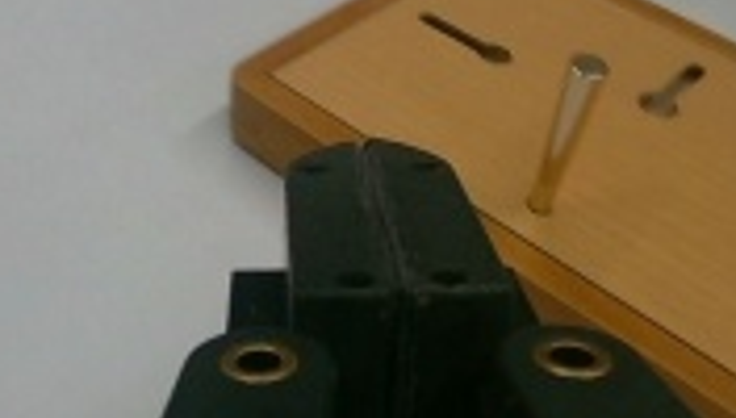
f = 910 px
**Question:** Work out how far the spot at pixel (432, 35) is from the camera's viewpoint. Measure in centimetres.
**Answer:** The camera is 25.9 cm from the spot at pixel (432, 35).

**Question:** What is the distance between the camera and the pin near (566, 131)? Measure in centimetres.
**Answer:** Its depth is about 20.4 cm.

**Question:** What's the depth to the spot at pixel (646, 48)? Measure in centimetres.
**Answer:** About 26.7 cm.

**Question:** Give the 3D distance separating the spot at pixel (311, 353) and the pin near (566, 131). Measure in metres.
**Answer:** ~0.139 m

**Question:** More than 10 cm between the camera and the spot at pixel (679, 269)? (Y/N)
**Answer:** Y

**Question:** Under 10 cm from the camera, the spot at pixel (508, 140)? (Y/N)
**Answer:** N

